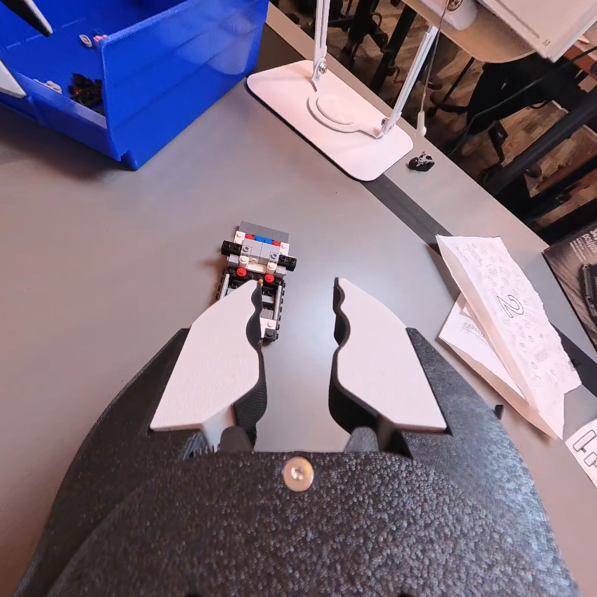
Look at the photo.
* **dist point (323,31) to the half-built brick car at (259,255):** 34cm.
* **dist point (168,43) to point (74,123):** 10cm.
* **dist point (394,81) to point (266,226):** 253cm.
